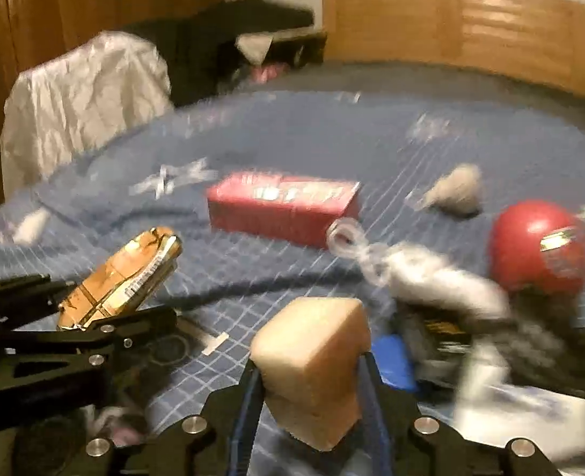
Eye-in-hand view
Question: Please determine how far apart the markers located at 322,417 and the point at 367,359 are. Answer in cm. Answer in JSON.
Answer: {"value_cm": null}

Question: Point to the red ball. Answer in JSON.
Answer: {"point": [537, 245]}

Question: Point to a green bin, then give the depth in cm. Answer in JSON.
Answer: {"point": null, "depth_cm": null}

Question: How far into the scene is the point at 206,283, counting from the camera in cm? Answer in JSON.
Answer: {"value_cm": 24.1}

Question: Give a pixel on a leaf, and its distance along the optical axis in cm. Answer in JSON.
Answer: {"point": null, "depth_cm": null}

